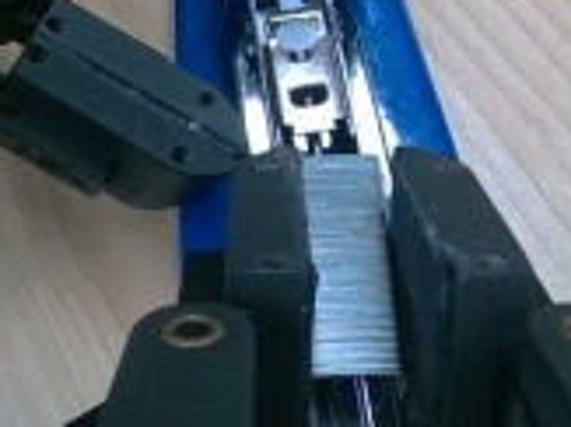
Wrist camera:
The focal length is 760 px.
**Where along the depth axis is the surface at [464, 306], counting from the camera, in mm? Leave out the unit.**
73

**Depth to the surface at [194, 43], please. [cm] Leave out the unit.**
16.0

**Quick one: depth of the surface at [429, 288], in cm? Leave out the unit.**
7.9

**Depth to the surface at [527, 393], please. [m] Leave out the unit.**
0.069

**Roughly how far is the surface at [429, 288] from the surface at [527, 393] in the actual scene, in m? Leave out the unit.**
0.015

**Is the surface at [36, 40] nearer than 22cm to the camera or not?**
Yes.

